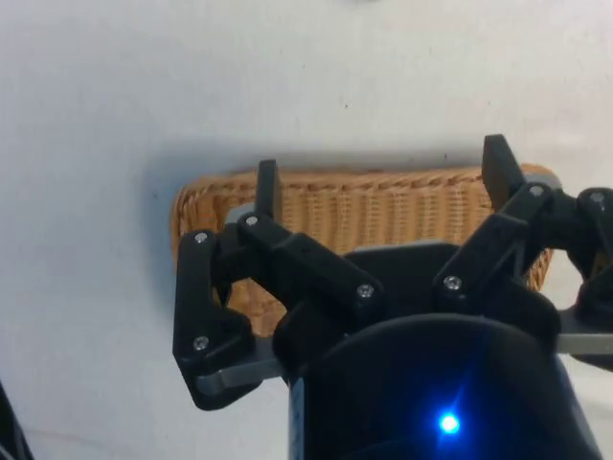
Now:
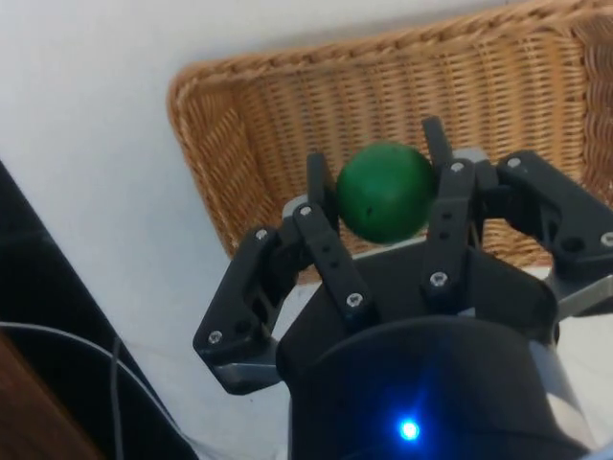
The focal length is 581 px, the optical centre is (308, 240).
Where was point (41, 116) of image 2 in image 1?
[0, 192]
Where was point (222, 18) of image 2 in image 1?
[218, 134]
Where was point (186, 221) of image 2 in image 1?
[127, 300]
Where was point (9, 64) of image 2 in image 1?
out of view
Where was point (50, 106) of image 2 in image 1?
[14, 184]
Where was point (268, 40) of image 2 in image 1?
[254, 157]
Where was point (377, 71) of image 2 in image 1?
[343, 194]
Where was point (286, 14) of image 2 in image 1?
[276, 140]
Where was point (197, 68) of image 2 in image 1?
[209, 182]
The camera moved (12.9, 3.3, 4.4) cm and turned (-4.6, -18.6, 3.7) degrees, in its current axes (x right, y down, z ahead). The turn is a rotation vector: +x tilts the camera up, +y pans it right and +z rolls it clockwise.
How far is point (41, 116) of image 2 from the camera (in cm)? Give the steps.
Match in image 1: (0, 192)
Lens distortion: small
Without the rotation = (0, 192) rotated by (4.6, 18.6, -3.7) degrees = (208, 164)
Shift in x = 208 - 41 = 167 px
Pixels from centre = 208 - 308 = -100 px
Depth = (focal length * move right - pixels from centre * move ahead) / shift = (581 * 12.9 - (-100) * 4.4) / 167 = (7494.9 - (-440)) / 167 = 7934.9 / 167 = 47.5 cm
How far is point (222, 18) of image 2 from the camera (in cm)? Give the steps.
Match in image 1: (218, 134)
Lens distortion: small
Without the rotation = (218, 134) rotated by (4.6, 18.6, -3.7) degrees = (400, 84)
Shift in x = 400 - 222 = 178 px
Pixels from centre = 400 - 308 = 92 px
Depth = (focal length * move right - pixels from centre * move ahead) / shift = (581 * 12.9 - 92 * 4.4) / 178 = (7494.9 - 404.8) / 178 = 7090.1 / 178 = 39.8 cm
